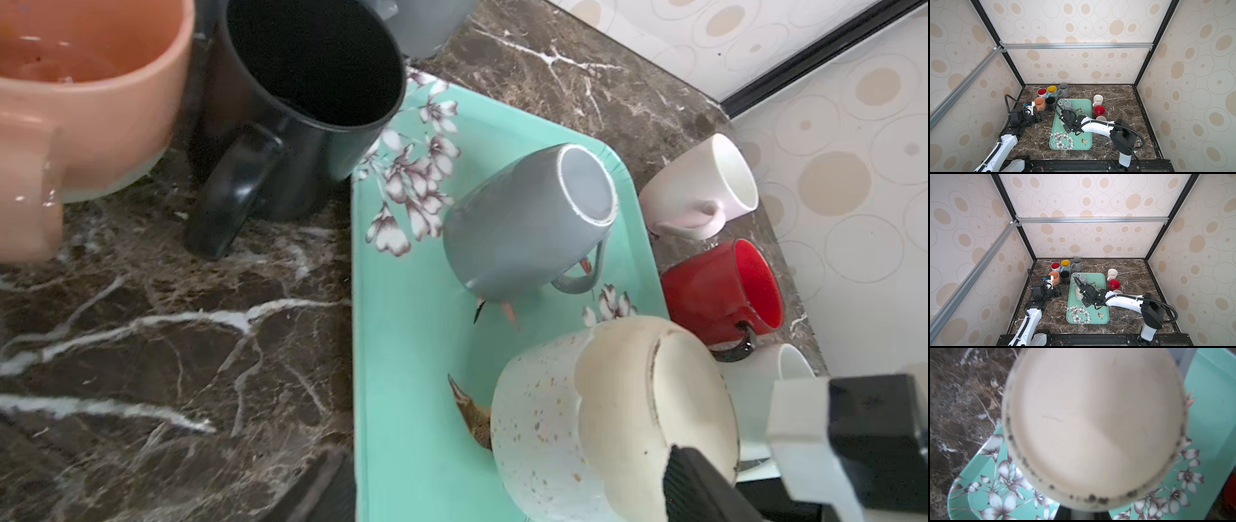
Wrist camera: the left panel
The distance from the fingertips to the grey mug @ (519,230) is 17 centimetres.
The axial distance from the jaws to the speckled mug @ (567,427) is 7 centimetres.
